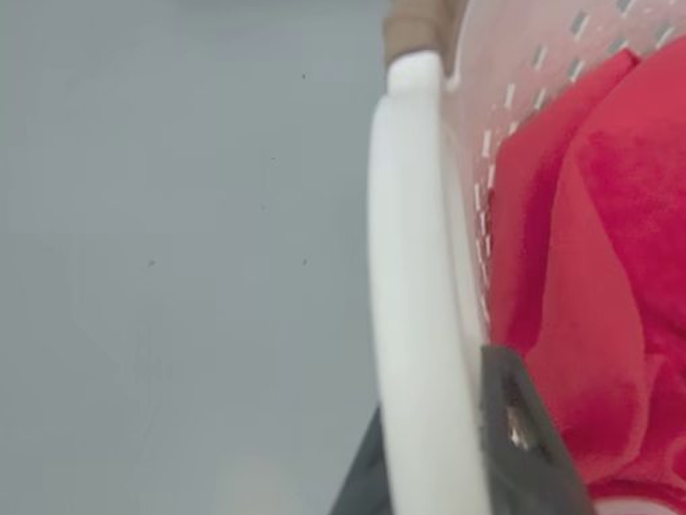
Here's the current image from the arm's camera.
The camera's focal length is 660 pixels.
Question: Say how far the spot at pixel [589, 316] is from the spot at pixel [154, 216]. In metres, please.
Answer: 0.181 m

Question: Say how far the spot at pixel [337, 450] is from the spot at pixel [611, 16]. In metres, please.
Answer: 0.162 m

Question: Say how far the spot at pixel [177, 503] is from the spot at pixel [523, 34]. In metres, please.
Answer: 0.192 m

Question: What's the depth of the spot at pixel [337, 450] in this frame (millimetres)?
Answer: 230 mm

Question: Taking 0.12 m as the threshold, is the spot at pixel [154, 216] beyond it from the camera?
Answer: Yes

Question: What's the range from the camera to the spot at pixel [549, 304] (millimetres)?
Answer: 132 mm

